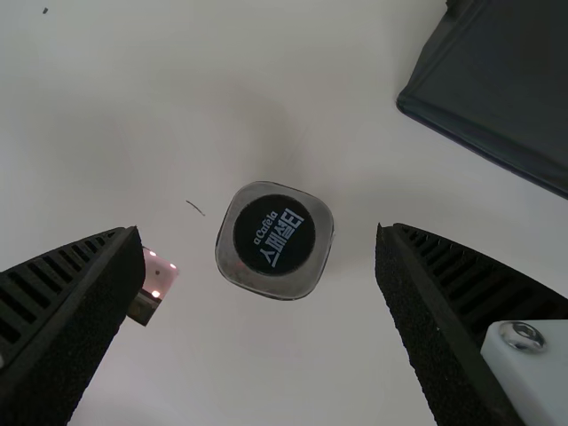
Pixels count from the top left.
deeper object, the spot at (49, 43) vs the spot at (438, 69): spot at (49, 43)
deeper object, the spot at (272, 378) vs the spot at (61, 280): spot at (272, 378)
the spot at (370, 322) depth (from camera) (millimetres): 316
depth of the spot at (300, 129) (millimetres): 338
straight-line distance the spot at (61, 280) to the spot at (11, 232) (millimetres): 309
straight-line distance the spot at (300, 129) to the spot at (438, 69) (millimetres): 129
